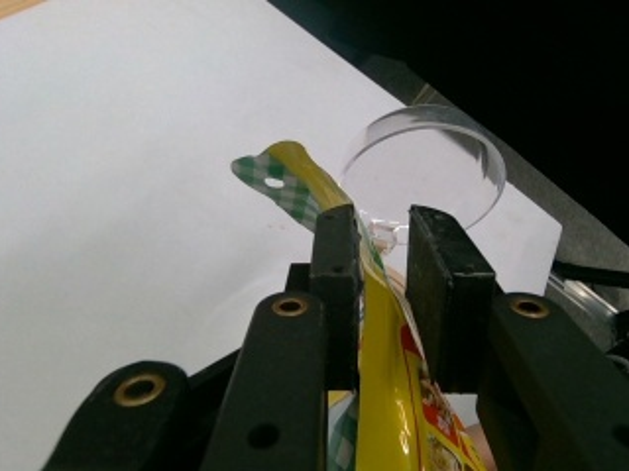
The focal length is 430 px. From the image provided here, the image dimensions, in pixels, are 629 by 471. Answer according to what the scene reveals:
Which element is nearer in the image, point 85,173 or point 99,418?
point 99,418

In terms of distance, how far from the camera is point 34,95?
323 mm

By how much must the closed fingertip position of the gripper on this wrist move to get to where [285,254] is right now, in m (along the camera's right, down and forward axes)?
(-0.038, 0.007, 0.218)

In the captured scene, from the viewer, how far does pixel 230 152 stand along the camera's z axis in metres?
0.36

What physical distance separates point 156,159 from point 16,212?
96 mm

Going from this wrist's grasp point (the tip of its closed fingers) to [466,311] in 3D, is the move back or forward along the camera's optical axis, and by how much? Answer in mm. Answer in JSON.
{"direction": "back", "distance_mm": 36}

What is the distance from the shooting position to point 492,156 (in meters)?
0.19

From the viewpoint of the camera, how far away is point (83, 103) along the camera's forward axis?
0.33 metres

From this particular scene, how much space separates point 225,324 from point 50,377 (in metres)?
0.10

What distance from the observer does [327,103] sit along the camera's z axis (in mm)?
419

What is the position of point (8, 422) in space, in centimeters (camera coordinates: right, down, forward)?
(-16.1, 9.9, 23.4)

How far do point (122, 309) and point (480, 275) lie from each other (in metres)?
0.26

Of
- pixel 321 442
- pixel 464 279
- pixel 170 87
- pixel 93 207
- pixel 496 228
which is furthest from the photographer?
pixel 496 228

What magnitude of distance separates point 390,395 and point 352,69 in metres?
0.43

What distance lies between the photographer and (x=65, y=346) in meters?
0.26

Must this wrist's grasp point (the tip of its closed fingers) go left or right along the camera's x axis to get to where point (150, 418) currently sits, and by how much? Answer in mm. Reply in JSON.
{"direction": "left", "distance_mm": 37}

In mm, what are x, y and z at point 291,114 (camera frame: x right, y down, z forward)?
(-20, -112, 396)

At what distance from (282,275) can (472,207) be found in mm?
157

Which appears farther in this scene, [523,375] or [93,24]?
[93,24]

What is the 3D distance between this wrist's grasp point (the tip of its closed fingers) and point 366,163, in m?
0.10

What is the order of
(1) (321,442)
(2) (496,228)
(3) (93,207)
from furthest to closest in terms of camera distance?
(2) (496,228)
(3) (93,207)
(1) (321,442)

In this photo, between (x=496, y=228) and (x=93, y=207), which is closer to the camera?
(x=93, y=207)

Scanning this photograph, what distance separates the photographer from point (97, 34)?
36.5cm

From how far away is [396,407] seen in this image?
78 mm

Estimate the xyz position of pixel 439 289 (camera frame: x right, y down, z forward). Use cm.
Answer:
(2.4, 1.0, 7.9)

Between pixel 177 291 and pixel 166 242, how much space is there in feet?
0.12

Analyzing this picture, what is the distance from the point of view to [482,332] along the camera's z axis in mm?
78
